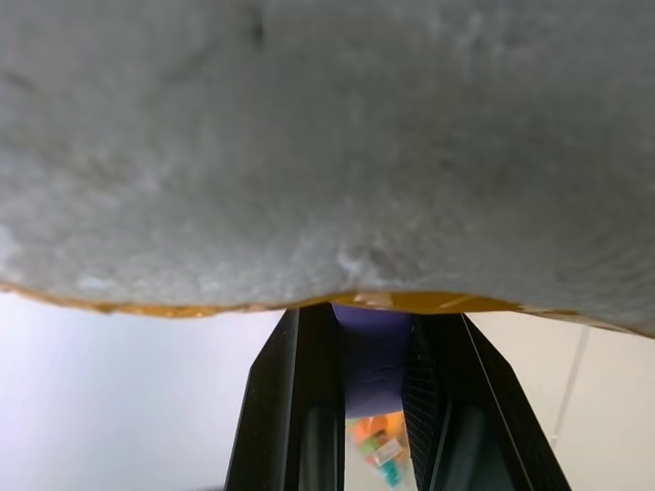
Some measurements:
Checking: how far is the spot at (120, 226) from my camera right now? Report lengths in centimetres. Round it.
Its depth is about 5 cm.

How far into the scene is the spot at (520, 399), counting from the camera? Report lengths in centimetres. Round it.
6 cm.

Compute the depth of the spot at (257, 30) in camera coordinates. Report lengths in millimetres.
The camera is 41 mm from the spot at (257, 30).

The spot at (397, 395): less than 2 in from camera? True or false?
False.

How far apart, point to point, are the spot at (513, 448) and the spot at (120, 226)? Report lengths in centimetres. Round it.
Straight line: 6 cm.

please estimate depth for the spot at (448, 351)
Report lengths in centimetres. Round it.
About 7 cm from the camera.

